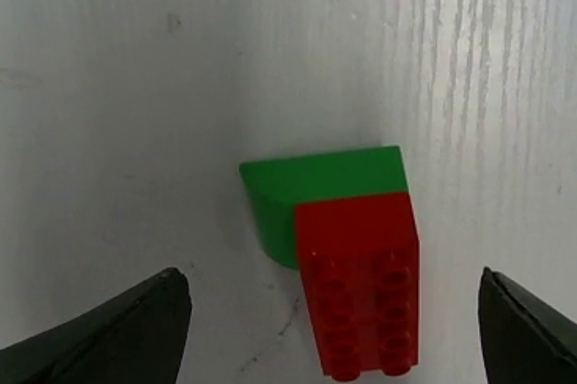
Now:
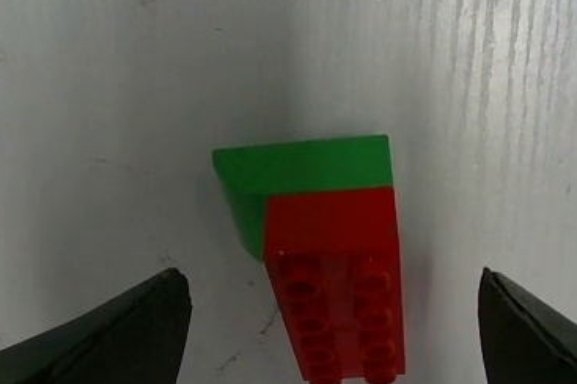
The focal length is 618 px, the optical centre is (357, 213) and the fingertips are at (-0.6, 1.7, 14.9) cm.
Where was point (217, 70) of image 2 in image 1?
[240, 90]
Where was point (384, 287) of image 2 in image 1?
[405, 281]
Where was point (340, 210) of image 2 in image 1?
[364, 214]
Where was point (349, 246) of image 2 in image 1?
[373, 246]
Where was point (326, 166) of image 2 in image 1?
[346, 174]
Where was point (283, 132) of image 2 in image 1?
[305, 146]
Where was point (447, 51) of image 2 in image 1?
[447, 69]
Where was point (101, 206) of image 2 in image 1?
[127, 219]
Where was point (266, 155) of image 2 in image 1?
[292, 167]
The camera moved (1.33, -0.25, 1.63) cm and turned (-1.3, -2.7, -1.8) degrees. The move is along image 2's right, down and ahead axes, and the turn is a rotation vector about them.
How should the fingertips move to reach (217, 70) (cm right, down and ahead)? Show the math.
Same point in image 1: (240, 90)
Lens distortion: small
Without the rotation = (240, 90) rotated by (1.3, 2.7, 1.8) degrees = (274, 73)
Disparity in x = 274 - 217 = 57 px
Pixels from centre = 274 - 357 = -83 px
Depth = (focal length * move right - pixels from centre * move ahead) / disparity = (618 * 1.33 - (-83) * 1.63) / 57 = (821.94 - (-135.29)) / 57 = 957.23 / 57 = 16.8 cm
Right of the camera = (x - centre x) * depth / focal length = (217 - 357) * 16.8 / 618 = -3.8 cm
Down from the camera = (y - centre y) * depth / focal length = (70 - 213) * 16.8 / 618 = -3.9 cm
From the fingertips = (right, down, depth) - fingertips = (-3.8, -3.9, 16.8) - (-0.6, 1.7, 14.9) = (-3.2, -5.6, 1.9) cm
Between the fingers? no
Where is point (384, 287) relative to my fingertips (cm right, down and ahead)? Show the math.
Same point in image 1: (405, 281)
Lens distortion: small
Without the rotation = (405, 281) rotated by (1.3, 2.7, 1.8) degrees = (432, 269)
Disparity in x = 432 - 384 = 48 px
Pixels from centre = 432 - 357 = 75 px
Depth = (focal length * move right - pixels from centre * move ahead) / disparity = (618 * 1.33 - 75 * 1.63) / 48 = (821.94 - 122.25) / 48 = 699.69 / 48 = 14.6 cm
Right of the camera = (x - centre x) * depth / focal length = (384 - 357) * 14.6 / 618 = 0.6 cm
Down from the camera = (y - centre y) * depth / focal length = (287 - 213) * 14.6 / 618 = 1.7 cm
From the fingertips = (right, down, depth) - fingertips = (0.6, 1.7, 14.6) - (-0.6, 1.7, 14.9) = (1.2, 0.0, -0.3) cm
Between the fingers? yes
